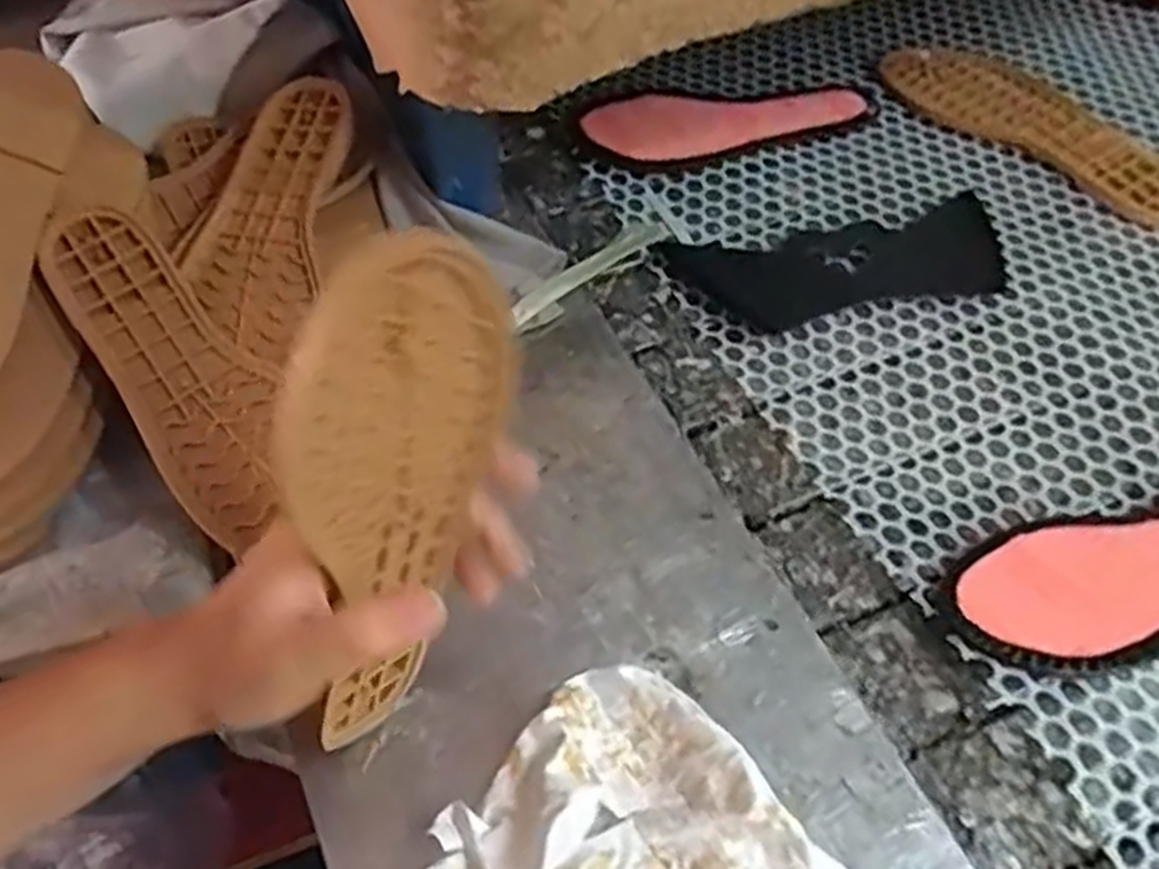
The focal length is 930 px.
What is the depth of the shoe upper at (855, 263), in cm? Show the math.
Edge pixels: (686, 285), (998, 233)
Actual size ≈ 20.5 cm
Apparent size = sqrt((998 - 686)^2 + (285 - 233)^2) = 316 px
Distance = focal length * actual size / apparent size = 930 * 20.5 / 316 = 60.3 cm
